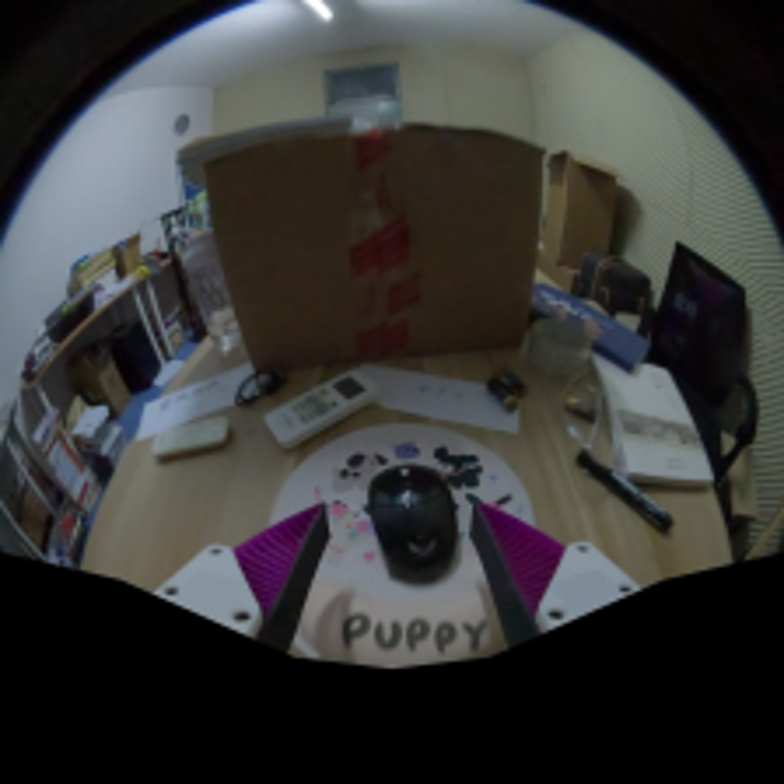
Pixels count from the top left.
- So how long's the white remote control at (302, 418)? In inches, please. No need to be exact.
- I'd say 5 inches.
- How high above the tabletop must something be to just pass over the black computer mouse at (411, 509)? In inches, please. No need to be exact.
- It reaches 2 inches.
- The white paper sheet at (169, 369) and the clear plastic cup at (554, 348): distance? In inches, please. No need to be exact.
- About 92 inches, straight-line.
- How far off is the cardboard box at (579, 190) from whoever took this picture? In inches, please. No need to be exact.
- It's roughly 51 inches from the lens.
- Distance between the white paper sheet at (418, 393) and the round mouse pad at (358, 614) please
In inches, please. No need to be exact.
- Around 10 inches.
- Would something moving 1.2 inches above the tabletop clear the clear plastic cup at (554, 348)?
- No
